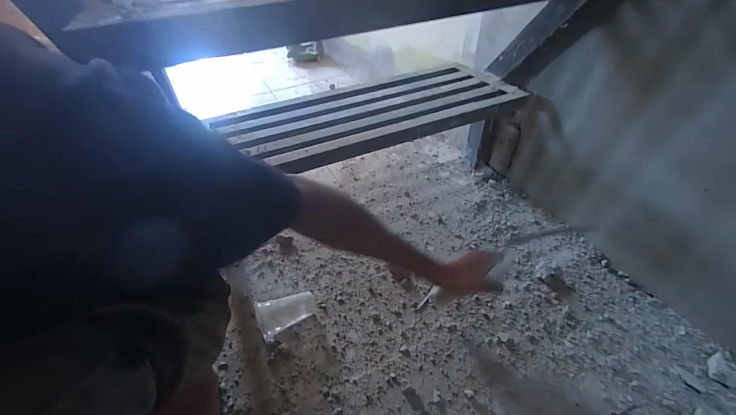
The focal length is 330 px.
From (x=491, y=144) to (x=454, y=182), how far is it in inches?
5.45

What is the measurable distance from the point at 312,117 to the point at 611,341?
670 millimetres

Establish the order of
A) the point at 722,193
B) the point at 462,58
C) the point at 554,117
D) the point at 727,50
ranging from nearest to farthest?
the point at 727,50, the point at 722,193, the point at 554,117, the point at 462,58

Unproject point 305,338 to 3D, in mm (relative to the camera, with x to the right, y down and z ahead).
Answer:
(-109, 229, 567)

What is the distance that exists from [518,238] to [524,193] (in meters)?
0.156

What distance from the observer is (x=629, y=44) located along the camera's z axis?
516mm

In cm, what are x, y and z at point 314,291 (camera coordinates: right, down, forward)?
(-10.4, 16.5, 63.7)

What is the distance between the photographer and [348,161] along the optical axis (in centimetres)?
96.6

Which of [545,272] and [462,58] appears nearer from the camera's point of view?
[545,272]

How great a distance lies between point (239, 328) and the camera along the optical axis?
58.0 cm

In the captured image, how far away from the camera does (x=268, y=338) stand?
0.560 meters

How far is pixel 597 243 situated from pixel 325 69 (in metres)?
1.325

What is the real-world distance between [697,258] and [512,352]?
0.333 meters

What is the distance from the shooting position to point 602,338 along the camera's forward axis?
1.802ft

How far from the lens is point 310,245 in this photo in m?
0.724

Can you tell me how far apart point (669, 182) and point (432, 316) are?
454mm

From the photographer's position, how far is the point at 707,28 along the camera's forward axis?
1.445 ft

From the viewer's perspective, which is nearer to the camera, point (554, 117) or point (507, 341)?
point (507, 341)

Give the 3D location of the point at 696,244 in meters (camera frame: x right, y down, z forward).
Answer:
(0.529, 0.060, 0.524)

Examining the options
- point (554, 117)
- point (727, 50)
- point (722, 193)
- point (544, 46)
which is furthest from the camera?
point (554, 117)

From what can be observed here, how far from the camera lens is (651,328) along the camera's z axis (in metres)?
0.559

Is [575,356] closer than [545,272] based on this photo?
Yes

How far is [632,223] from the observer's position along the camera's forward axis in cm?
60.6
